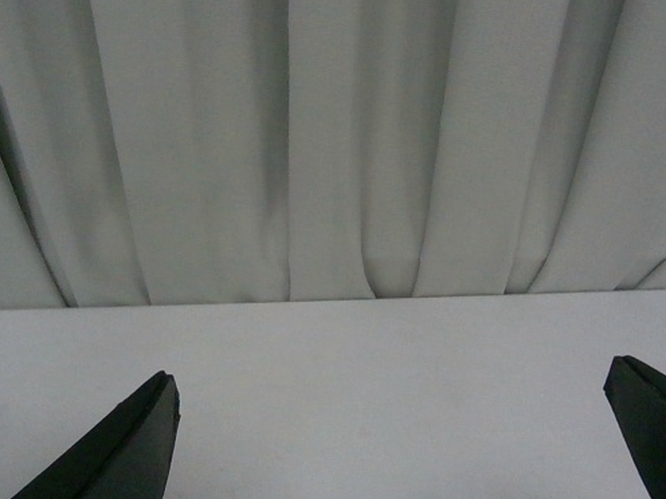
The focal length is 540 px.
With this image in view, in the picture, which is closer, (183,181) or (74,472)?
(74,472)

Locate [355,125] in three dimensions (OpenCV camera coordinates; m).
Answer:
(0.018, -0.099, 0.430)

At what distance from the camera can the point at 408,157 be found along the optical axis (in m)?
0.458

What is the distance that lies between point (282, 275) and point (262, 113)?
0.544 ft

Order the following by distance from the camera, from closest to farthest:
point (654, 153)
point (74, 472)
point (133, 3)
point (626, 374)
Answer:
point (74, 472), point (626, 374), point (133, 3), point (654, 153)

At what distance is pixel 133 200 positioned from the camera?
1.499 ft

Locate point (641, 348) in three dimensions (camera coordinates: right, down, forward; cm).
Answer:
(28.0, 9.0, 48.5)

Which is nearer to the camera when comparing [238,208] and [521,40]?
[521,40]

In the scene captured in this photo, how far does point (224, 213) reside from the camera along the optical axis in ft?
1.563

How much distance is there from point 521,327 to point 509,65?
24.5 centimetres

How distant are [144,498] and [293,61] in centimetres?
35.7

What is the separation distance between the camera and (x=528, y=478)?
1.215ft

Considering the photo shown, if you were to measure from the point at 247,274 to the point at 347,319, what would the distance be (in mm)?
106

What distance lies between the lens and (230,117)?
42.6 cm

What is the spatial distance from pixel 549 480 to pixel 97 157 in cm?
42.9

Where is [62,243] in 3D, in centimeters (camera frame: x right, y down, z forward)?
(-24.8, -0.6, 48.5)

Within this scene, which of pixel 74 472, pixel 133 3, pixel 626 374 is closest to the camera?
pixel 74 472

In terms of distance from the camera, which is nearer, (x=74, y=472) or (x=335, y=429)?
(x=74, y=472)

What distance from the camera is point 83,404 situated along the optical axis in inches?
16.91

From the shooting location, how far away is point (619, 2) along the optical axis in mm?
396

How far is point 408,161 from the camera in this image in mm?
460

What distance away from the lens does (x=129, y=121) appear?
415 mm

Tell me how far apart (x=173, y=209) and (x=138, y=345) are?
13.2 cm
